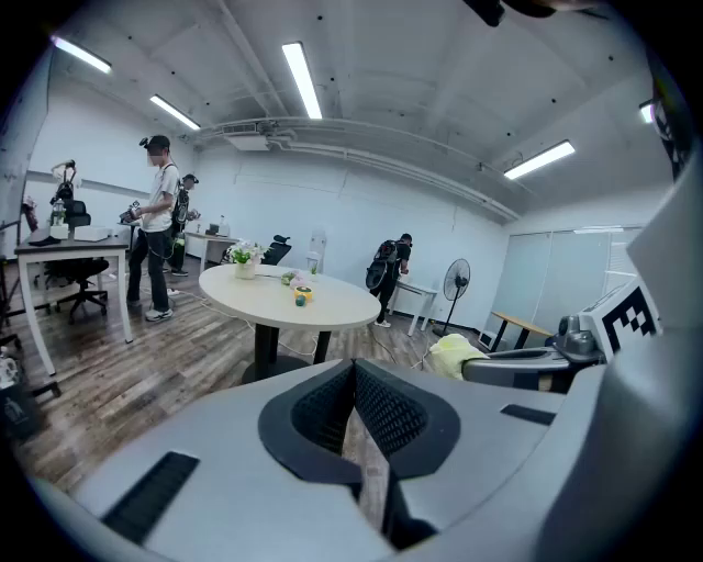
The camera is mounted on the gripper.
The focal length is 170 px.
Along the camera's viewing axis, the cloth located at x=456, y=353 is 0.15 metres out.
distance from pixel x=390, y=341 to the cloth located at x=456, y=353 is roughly 2.23 metres
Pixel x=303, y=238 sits 3.46 metres from the camera.
